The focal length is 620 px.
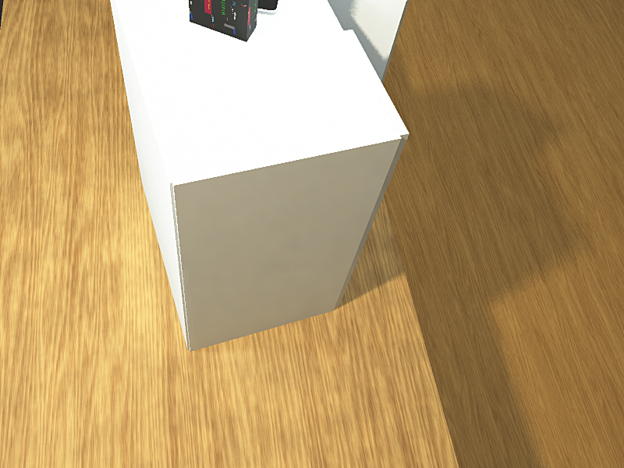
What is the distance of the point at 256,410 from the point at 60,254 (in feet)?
1.650

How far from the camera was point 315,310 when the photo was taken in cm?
121.7

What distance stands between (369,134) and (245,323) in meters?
0.500

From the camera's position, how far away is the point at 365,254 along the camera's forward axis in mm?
1331

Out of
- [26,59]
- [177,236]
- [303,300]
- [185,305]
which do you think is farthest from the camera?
[26,59]

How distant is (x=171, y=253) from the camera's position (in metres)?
0.956

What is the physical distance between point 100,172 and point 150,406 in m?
0.535

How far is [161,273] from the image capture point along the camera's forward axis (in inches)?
49.00

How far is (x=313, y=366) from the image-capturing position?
1.186 m

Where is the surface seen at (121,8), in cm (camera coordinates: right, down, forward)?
(-26.2, -31.1, 84.8)

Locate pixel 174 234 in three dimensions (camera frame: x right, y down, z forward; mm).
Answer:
(-183, 1, 820)

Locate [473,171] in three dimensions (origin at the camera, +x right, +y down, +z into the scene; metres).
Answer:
(0.696, -0.268, 2.667)

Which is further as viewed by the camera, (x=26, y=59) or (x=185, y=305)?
(x=26, y=59)

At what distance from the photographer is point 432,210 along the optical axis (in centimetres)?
253.0

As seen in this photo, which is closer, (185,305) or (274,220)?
(274,220)

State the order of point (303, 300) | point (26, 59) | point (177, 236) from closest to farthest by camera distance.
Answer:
point (177, 236) → point (303, 300) → point (26, 59)

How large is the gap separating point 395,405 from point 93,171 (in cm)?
80.8

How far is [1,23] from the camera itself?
1538 millimetres

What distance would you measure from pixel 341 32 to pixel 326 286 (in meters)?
0.458

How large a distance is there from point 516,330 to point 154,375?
1570 mm

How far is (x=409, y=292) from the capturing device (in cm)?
129.7

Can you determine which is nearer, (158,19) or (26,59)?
(158,19)

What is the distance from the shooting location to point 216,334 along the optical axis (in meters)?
1.140
